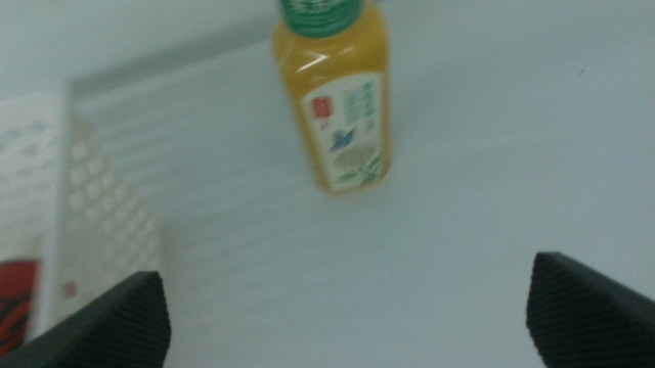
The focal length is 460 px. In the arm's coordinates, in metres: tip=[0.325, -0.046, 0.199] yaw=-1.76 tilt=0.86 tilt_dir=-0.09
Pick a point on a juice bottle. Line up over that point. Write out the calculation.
Juice bottle: pixel (338, 102)
Where the gripper would land: (380, 367)
Offset right in the picture ≈ -0.007 m
Offset up in the picture ≈ 0.125 m
Picture right, in the arm's axes = (cos(yaw), sin(yaw)) = (cos(-1.76), sin(-1.76)) = (-0.188, -0.982)
Picture up, in the arm's axes = (-sin(yaw), cos(yaw)) = (0.982, -0.188)
Move = offset right × picture right + offset up × picture up = -0.007 × (-0.188, -0.982) + 0.125 × (0.982, -0.188) = (0.124, -0.017) m
Goal = tip + move = (0.325, -0.046) + (0.124, -0.017) = (0.449, -0.063) m
Distance to move = √(0.124² + (-0.017)²) = 0.125 m
Lined up to begin with (within 0.02 m)? 0.125 ≥ 0.02, so no
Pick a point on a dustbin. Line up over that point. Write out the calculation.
Dustbin: pixel (97, 214)
Where the gripper would land: (380, 367)
Offset right in the picture ≈ -0.139 m
Offset up in the picture ≈ 0.076 m
Picture right, in the arm's axes = (cos(yaw), sin(yaw)) = (cos(-1.76), sin(-1.76)) = (-0.188, -0.982)
Picture up, in the arm's axes = (-sin(yaw), cos(yaw)) = (0.982, -0.188)
Move = offset right × picture right + offset up × picture up = -0.139 × (-0.188, -0.982) + 0.076 × (0.982, -0.188) = (0.101, 0.122) m
Goal = tip + move = (0.325, -0.046) + (0.101, 0.122) = (0.426, 0.076) m
Distance to move = √(0.101² + 0.122²) = 0.158 m
Lined up to begin with (within 0.02 m)? 0.158 ≥ 0.02, so no
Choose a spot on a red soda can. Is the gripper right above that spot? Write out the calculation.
Red soda can: pixel (18, 306)
Where the gripper would land: (380, 367)
Offset right in the picture ≈ -0.191 m
Offset up in the picture ≈ 0.036 m
Picture right, in the arm's axes = (cos(yaw), sin(yaw)) = (cos(-1.76), sin(-1.76)) = (-0.188, -0.982)
Picture up, in the arm's axes = (-sin(yaw), cos(yaw)) = (0.982, -0.188)
Move = offset right × picture right + offset up × picture up = -0.191 × (-0.188, -0.982) + 0.036 × (0.982, -0.188) = (0.071, 0.181) m
Goal = tip + move = (0.325, -0.046) + (0.071, 0.181) = (0.396, 0.135) m
Distance to move = √(0.071² + 0.181²) = 0.194 m
Lined up (within 0.02 m)? 0.194 ≥ 0.02, so no
